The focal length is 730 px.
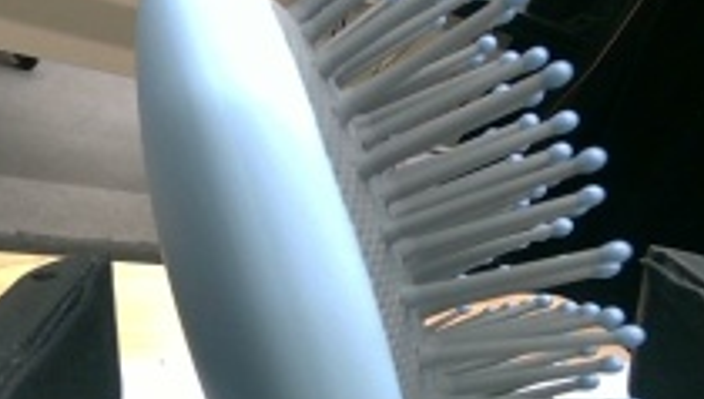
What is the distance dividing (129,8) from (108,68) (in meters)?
0.12

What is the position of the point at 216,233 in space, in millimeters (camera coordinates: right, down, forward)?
(-13, 3, 66)

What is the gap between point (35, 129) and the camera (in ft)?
5.57

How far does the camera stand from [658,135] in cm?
146.7

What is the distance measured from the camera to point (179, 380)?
11.88 inches

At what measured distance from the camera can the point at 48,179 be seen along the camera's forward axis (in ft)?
5.05

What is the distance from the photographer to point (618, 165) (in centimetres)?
147.3

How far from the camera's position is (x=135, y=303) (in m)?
0.35

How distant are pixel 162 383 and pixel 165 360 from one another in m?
0.02

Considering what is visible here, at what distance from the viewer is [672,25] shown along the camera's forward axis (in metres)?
1.33

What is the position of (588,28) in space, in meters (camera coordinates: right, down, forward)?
(0.413, -0.299, 1.335)

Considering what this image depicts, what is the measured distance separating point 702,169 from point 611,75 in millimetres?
246

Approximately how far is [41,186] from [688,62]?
1.30 metres

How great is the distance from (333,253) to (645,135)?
150.9 cm

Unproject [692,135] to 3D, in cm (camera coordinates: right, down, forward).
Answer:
(62.9, -11.6, 140.4)

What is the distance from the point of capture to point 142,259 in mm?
1439

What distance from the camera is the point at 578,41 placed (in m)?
1.34
